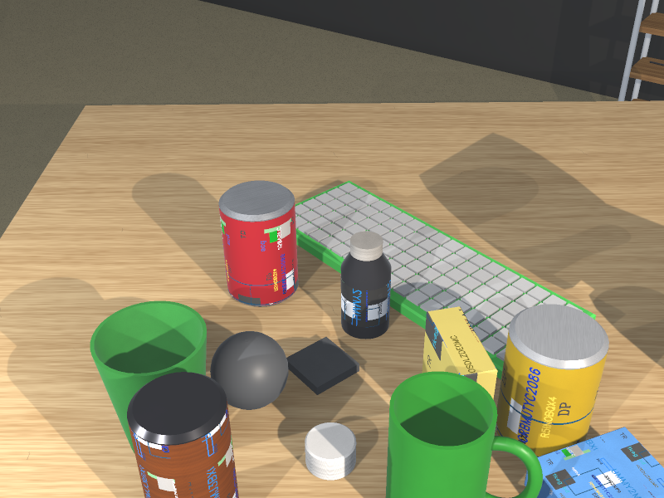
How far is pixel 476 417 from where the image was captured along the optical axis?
0.568 m

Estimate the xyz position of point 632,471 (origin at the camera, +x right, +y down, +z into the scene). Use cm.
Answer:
(22.4, 16.6, 58.6)

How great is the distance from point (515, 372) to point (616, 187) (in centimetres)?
48.3

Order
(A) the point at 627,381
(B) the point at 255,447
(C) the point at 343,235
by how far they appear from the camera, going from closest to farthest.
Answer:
(B) the point at 255,447
(A) the point at 627,381
(C) the point at 343,235

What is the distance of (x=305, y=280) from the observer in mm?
837

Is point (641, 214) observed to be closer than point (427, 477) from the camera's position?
No

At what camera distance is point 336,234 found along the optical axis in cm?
87.9

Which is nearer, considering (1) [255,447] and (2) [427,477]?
(2) [427,477]

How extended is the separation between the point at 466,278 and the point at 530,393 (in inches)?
9.04

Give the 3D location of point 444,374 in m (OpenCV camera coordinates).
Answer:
(0.081, 0.090, 0.565)

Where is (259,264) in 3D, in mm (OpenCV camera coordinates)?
(-71, 15, 765)

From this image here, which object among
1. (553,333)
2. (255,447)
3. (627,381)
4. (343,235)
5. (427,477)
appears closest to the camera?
(427,477)

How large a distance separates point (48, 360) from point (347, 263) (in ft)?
0.967

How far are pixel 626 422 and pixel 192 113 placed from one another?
0.781m

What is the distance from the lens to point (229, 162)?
105.8cm

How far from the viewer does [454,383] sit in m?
0.568

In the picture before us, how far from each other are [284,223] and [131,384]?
24.3cm

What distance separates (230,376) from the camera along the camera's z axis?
0.644 metres

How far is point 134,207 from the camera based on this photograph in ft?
3.166

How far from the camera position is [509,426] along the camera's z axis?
0.627 m

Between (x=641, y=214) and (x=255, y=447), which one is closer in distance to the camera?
(x=255, y=447)

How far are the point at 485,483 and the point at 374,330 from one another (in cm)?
22.6

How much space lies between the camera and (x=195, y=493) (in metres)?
0.527
